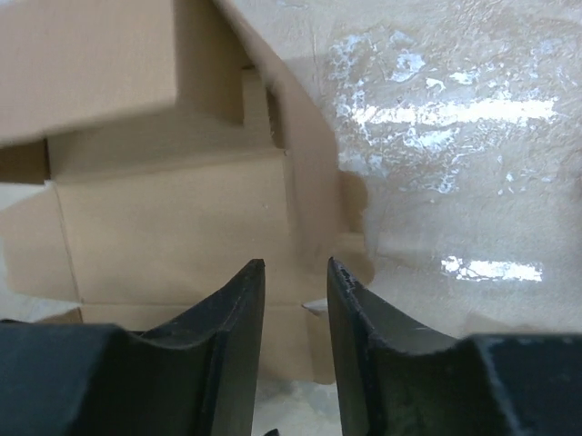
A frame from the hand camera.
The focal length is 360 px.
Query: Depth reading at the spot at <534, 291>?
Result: 178 millimetres
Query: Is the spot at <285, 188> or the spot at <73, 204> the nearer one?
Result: the spot at <285, 188>
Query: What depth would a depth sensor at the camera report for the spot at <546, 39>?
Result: 159 millimetres
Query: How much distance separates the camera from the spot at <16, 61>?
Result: 125 millimetres
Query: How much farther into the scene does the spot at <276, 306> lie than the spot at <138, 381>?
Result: 177 millimetres
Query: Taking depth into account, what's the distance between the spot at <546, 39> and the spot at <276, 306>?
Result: 193 millimetres
